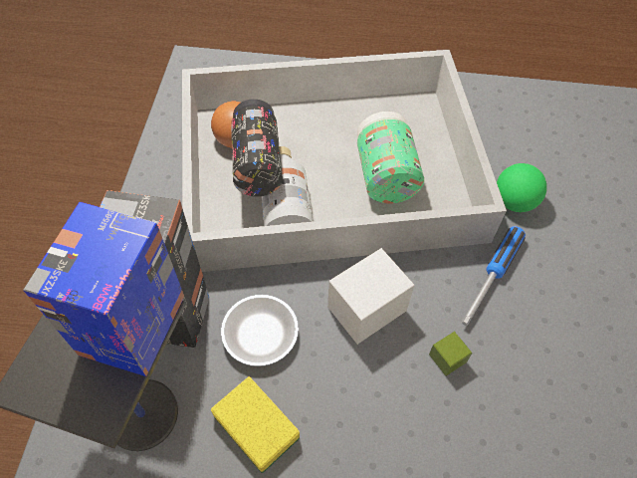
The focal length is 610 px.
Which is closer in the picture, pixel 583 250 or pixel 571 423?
pixel 571 423

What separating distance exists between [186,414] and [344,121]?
1.604 ft

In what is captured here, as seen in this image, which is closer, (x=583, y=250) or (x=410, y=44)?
(x=583, y=250)

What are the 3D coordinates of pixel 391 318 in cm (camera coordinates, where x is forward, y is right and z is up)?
(74.9, 9.0, -9.7)

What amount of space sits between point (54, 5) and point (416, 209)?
2.152 meters

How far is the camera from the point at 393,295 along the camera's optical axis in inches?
27.57

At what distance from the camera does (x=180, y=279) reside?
63.5 centimetres

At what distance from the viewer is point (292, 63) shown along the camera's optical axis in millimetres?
900

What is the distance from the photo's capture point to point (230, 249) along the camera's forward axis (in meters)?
0.756

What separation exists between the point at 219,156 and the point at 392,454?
18.87 inches

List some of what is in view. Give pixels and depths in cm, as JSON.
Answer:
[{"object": "jar", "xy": [255, 148], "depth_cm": 74.8}, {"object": "cube", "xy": [450, 354], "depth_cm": 70.2}, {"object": "box", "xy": [369, 295], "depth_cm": 70.0}]

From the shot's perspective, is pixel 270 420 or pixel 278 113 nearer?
pixel 270 420

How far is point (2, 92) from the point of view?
215.2 cm

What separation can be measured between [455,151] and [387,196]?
148mm

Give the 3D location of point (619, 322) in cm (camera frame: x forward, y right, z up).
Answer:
(76.2, 37.7, -10.4)

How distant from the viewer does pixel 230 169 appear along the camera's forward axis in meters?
0.882

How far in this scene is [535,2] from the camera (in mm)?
2463

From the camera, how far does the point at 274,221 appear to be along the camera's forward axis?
770 millimetres
